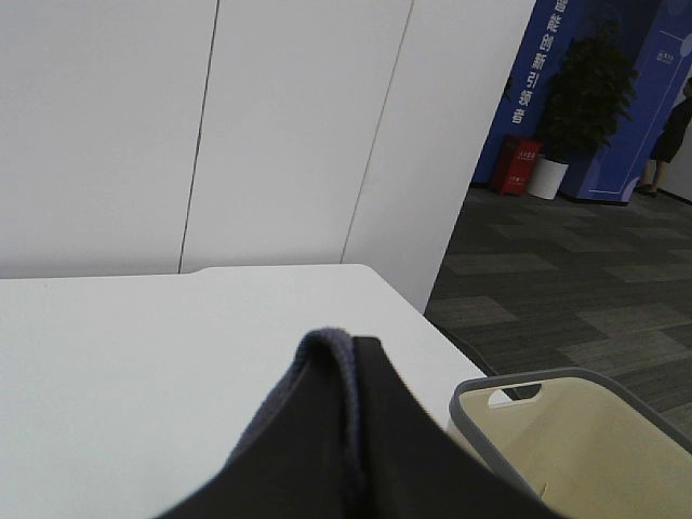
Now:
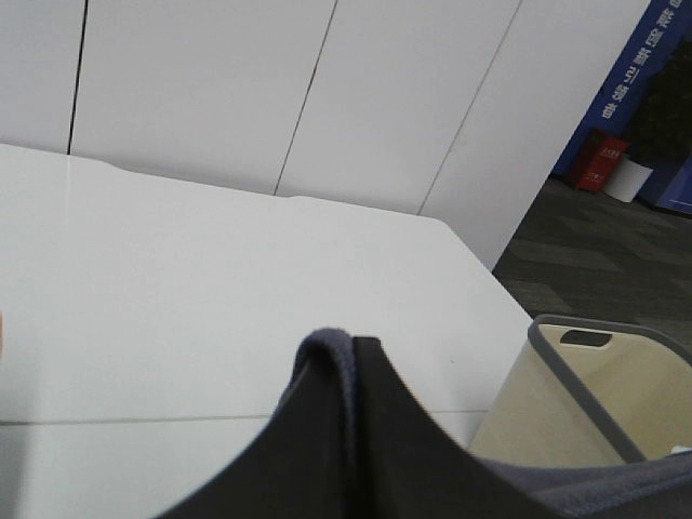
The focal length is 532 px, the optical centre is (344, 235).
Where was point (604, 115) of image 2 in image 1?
[515, 120]
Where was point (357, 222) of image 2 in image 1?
[273, 285]
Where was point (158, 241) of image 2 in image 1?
[34, 360]
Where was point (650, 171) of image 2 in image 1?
[566, 166]
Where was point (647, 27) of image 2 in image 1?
[538, 34]
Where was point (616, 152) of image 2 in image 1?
[532, 154]
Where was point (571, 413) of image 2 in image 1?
hidden
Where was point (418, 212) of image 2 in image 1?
[341, 259]
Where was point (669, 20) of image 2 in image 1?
[558, 24]
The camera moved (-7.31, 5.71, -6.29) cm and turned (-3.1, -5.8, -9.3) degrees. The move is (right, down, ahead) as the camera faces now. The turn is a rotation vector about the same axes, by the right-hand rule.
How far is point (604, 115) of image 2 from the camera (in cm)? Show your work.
Same point in image 1: (515, 120)
Lens distortion: small
With the camera's turn undone = (515, 120) rotated by (3.1, 5.8, 9.3) degrees = (599, 120)
Parallax in x = 599 - 604 = -5 px, too small to triangulate
Depth: about 497.7 cm
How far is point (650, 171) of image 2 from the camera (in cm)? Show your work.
Same point in image 1: (566, 166)
Lens distortion: small
With the camera's turn undone = (566, 166) rotated by (3.1, 5.8, 9.3) degrees = (645, 176)
Parallax in x = 645 - 650 = -5 px, too small to triangulate
Depth: about 507.1 cm
